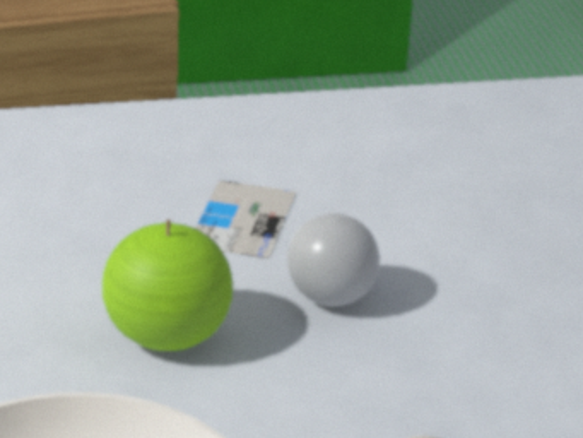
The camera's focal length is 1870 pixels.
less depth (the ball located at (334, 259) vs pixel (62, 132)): The ball located at (334, 259).
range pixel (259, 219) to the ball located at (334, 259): 12.8 centimeters.
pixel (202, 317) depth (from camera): 106.7 centimeters.
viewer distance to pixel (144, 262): 106.1 centimeters.
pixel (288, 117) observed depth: 135.3 centimeters.
